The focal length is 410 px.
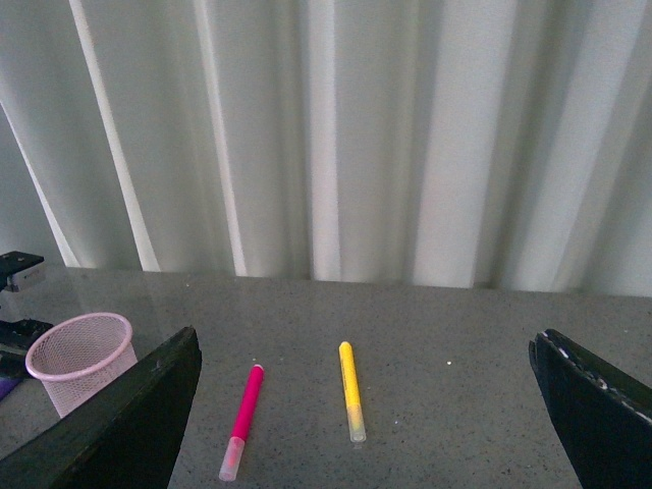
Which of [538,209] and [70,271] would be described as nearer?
[538,209]

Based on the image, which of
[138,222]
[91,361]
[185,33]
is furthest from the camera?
[138,222]

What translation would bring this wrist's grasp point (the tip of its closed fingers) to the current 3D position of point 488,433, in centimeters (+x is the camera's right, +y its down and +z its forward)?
(15.5, 16.2, 30.3)

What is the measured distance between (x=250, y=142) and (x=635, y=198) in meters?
0.55

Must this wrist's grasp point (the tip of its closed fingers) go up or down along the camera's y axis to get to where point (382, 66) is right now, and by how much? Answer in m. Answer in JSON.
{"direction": "up", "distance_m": 0.252}

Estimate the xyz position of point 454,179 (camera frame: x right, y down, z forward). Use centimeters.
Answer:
(17.6, -9.6, 55.5)

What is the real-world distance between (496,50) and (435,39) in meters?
0.07

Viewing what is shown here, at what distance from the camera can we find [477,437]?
0.40 m

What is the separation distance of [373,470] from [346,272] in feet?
1.06

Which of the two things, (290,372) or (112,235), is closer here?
(290,372)

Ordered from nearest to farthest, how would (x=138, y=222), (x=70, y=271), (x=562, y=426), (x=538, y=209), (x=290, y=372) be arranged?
(x=562, y=426)
(x=290, y=372)
(x=538, y=209)
(x=138, y=222)
(x=70, y=271)

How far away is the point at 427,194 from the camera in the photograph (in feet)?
1.90

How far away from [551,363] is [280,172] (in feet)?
1.81

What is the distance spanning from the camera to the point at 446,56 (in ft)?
1.59

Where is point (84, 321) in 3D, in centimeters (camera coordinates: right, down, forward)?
(-24.0, 7.1, 39.8)

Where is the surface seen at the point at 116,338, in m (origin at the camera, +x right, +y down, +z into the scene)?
(-0.212, 0.090, 0.407)

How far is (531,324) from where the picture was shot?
1.818ft

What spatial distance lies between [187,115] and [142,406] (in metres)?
0.59

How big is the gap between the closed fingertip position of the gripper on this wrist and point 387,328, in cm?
46.3

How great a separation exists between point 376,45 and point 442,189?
0.685ft

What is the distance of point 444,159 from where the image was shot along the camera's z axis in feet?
1.79

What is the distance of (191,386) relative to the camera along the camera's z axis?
0.10m

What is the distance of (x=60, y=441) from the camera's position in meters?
0.06

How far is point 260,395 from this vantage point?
1.480 ft

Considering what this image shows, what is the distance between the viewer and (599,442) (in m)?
0.08

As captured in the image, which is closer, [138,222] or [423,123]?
[423,123]

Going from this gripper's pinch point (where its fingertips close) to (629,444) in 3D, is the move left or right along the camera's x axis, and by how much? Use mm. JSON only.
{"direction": "right", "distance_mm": 45}
